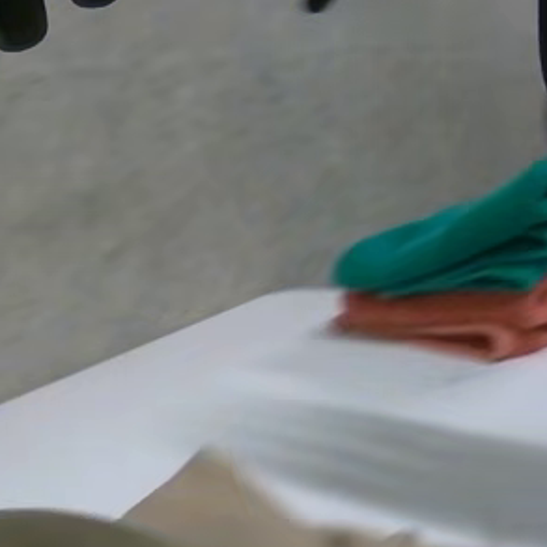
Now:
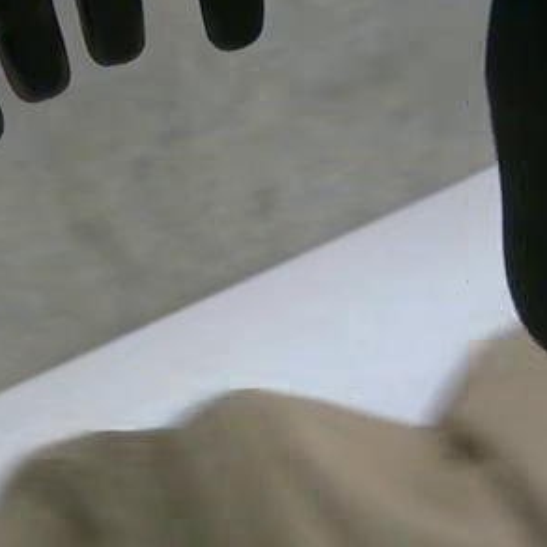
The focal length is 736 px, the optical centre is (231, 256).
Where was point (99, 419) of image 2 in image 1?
out of view
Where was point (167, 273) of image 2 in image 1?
out of view
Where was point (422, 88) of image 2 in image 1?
[98, 236]
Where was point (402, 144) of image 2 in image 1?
[73, 294]
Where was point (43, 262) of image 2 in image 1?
out of view
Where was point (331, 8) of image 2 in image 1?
out of view
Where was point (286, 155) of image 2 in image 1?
out of view
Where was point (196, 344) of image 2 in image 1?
out of view
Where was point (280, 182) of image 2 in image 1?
out of view
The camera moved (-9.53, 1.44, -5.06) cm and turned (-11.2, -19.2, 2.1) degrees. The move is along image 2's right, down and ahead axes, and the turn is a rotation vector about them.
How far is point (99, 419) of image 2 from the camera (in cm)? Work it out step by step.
Match in image 1: out of view, so can't triangulate
Depth ≈ 53.9 cm
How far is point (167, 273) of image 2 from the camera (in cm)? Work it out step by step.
Match in image 1: out of view, so can't triangulate
Depth ≈ 71.8 cm
